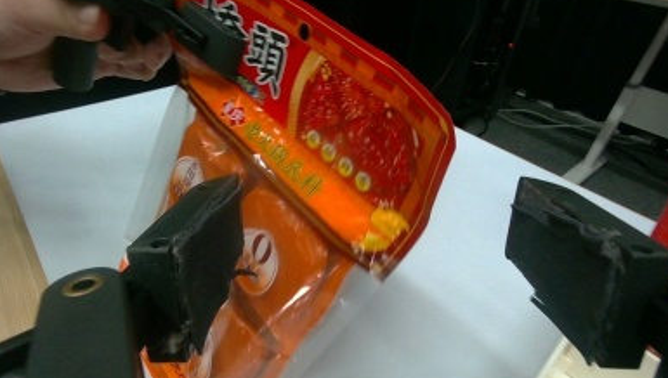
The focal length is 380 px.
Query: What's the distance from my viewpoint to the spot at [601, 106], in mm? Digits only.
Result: 1900
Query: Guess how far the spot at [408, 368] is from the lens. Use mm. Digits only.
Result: 265
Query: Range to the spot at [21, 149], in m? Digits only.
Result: 0.441
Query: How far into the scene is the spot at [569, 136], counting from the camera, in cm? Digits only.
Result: 186.8
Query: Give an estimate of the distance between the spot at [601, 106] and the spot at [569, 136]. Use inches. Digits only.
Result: 9.7
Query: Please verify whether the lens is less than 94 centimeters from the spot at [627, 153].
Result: No.
